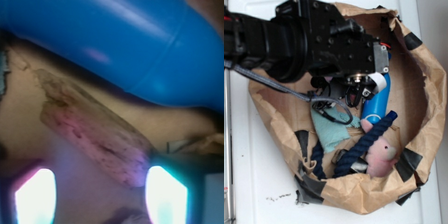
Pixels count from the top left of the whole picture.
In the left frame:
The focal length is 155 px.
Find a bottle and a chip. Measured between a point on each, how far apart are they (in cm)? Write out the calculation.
Bottle: pixel (131, 41), depth ~ 4.0 cm
Chip: pixel (93, 135), depth ~ 5.9 cm
Gap in the image plane ~ 2.9 cm
Depth gap = 5.9 - 4.0 = 1.9 cm
Straight-line distance = sqrt(gap in the image plane**2 + depth gap**2) = sqrt(2.9**2 + 1.9**2) = 3.5 cm
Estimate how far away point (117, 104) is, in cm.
7.0
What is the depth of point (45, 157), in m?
0.070
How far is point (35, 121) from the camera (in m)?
0.068
